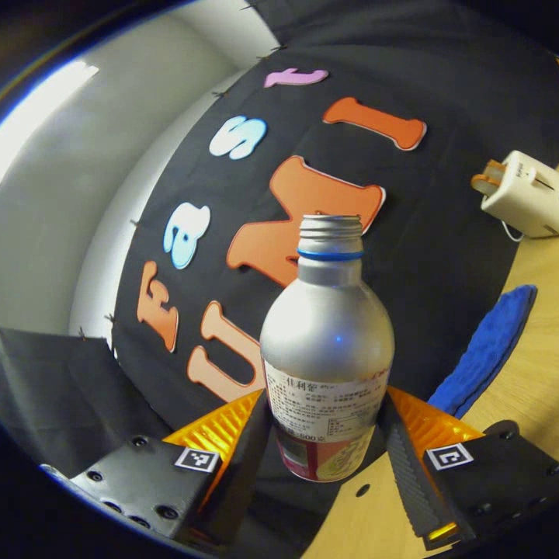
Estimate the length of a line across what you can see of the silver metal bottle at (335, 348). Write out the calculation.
Actual size ≈ 5.3 cm
Edge pixels: (261, 348), (394, 348)
Size in the image = 394 − 261 = 133 px
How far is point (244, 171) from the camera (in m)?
0.645
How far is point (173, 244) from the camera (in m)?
0.747
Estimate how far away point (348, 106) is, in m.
0.571
